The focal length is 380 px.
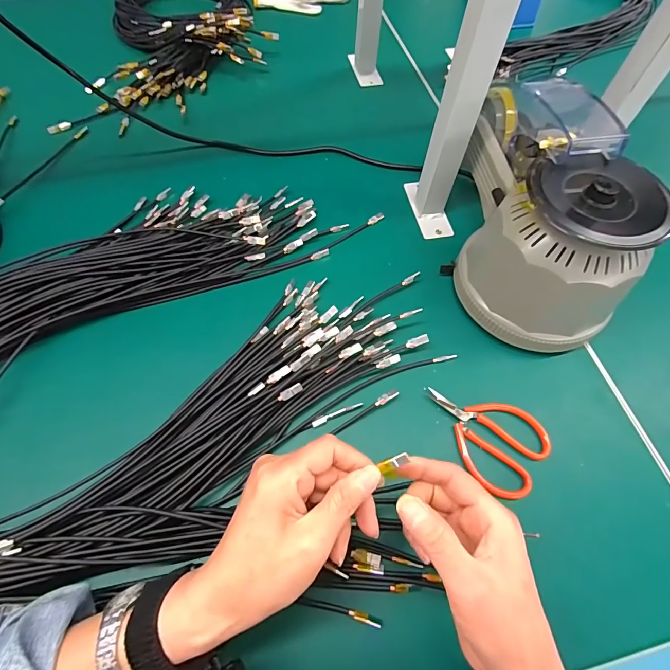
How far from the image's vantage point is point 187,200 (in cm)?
49.2

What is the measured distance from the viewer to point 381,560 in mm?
314

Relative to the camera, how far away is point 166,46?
2.045 ft

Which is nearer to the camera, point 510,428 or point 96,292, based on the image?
point 510,428

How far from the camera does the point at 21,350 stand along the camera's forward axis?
37.9 cm

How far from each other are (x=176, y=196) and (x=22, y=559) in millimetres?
414

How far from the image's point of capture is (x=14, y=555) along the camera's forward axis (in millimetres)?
287

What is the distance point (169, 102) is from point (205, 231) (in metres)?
0.34

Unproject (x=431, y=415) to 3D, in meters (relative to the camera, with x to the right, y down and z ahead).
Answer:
(0.093, 0.076, 0.373)

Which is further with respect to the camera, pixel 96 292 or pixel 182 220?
pixel 182 220

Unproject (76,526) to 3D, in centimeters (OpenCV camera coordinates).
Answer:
(-19.9, 14.8, 30.3)

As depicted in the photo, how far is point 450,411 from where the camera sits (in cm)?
37.1

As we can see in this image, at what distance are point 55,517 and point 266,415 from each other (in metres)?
0.17

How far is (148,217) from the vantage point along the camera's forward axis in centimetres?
48.1

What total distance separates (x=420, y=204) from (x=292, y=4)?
0.60 meters

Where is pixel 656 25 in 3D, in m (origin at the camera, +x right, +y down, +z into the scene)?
(0.295, -0.283, 0.340)

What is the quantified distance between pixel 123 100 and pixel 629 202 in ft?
2.28

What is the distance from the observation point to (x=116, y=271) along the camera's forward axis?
0.42 metres

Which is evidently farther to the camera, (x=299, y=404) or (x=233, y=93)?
(x=233, y=93)

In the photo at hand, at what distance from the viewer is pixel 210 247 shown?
452 millimetres

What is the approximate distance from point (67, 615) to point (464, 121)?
498 mm

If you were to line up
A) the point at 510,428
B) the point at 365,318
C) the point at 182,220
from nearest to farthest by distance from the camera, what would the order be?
the point at 510,428 → the point at 365,318 → the point at 182,220

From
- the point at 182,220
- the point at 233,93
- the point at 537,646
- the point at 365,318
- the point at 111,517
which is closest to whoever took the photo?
the point at 537,646
